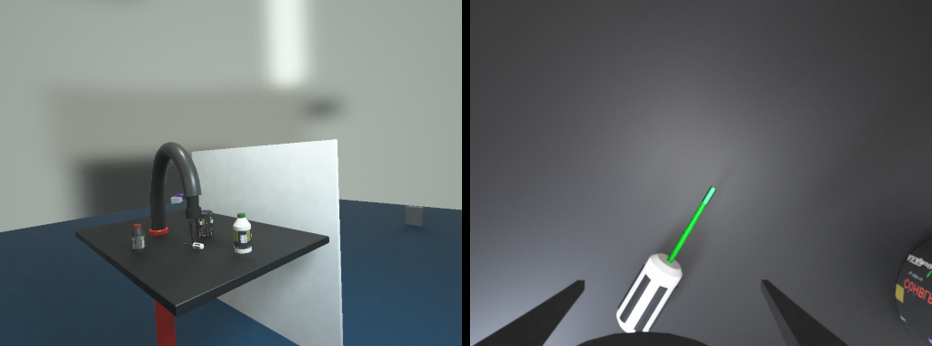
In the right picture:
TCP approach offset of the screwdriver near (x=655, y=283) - 1.1 cm
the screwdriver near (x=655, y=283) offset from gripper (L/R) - left: 1.0 cm
